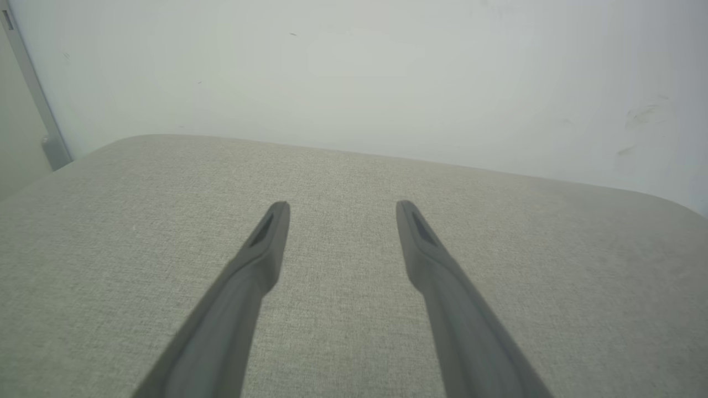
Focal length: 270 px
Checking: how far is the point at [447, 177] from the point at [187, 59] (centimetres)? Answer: 59.5 cm
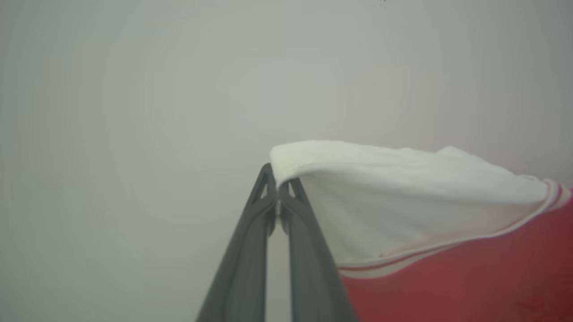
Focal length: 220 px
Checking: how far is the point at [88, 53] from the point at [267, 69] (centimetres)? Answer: 23.6 cm
